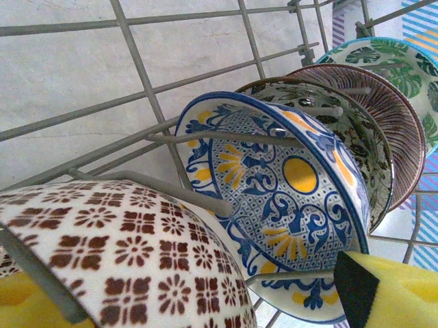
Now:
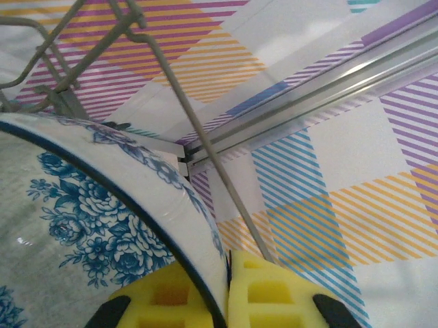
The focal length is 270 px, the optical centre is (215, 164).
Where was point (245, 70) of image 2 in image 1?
out of view
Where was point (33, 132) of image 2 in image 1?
moved
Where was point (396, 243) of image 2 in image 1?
out of view
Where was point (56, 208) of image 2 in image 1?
out of view
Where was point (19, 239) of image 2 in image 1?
out of view
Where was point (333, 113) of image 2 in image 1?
out of view
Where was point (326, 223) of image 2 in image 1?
out of view
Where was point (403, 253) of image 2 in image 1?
out of view
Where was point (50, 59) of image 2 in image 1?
out of view
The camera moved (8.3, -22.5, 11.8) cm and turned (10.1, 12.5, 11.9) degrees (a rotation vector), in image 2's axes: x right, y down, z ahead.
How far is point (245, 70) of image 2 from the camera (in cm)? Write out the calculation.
Same point in image 1: out of view, so can't triangulate
Estimated depth ~ 28.3 cm
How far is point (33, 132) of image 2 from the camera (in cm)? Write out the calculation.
Same point in image 1: it moved, so can't triangulate
Estimated depth ~ 5.3 cm
